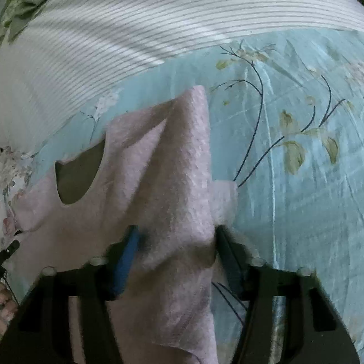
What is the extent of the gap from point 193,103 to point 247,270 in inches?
4.83

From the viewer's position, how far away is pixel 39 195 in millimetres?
287

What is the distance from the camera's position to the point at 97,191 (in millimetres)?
192

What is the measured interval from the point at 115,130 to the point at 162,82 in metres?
0.097

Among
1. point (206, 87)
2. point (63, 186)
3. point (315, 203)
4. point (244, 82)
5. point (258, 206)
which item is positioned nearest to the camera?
point (315, 203)

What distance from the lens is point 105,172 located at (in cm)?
19.6

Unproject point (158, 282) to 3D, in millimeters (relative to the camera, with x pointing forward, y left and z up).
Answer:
(99, 15, -66)

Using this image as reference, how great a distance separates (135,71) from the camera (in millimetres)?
261

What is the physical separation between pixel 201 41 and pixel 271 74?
0.162 m

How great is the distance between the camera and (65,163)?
277mm

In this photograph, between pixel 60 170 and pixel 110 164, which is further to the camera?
pixel 60 170

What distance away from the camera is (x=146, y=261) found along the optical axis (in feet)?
0.350

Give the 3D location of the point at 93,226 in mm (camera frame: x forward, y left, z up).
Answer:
(180, 104, -53)

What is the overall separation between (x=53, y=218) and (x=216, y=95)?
31.5 cm

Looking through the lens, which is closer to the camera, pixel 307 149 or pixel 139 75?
pixel 307 149

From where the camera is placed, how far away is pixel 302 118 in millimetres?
100

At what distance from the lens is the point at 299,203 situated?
87mm

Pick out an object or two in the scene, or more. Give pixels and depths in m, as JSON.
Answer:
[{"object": "teal floral bedsheet", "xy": [318, 196], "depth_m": 0.081}, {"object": "sweater", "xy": [178, 168], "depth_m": 0.115}]
